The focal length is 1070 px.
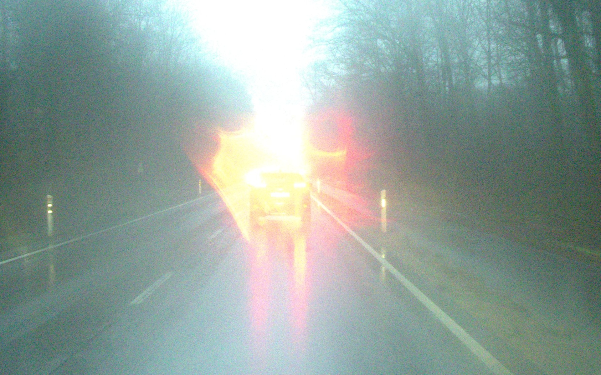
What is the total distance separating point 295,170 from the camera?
97.1 feet

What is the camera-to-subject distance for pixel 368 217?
27025 millimetres

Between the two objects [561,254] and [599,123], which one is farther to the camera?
[599,123]

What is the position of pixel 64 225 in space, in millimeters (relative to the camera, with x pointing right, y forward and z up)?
(-5849, 26825, -1044)

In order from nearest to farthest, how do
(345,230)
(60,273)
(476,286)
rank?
(476,286), (60,273), (345,230)

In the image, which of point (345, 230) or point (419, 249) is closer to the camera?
point (419, 249)

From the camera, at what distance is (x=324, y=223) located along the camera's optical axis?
2936cm

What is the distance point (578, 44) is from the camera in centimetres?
3444

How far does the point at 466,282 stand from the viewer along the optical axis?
15701mm

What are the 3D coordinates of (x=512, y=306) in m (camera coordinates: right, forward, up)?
(2.62, 13.09, -1.49)

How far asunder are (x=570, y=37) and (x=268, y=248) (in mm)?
12716

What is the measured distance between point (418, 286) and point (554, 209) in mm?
20099

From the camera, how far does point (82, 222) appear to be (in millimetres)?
26918

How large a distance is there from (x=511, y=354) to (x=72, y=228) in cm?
1914

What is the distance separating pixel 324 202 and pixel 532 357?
20.5 meters

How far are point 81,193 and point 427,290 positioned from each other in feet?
49.2

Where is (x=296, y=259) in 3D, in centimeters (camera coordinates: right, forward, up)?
(-4, 2942, -208)

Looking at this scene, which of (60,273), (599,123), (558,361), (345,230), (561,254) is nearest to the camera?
(558,361)

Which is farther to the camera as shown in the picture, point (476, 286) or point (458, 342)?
point (476, 286)

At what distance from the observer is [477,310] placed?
1202cm

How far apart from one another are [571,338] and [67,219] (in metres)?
18.4

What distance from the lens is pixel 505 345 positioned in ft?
31.6

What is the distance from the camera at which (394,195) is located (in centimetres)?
2692
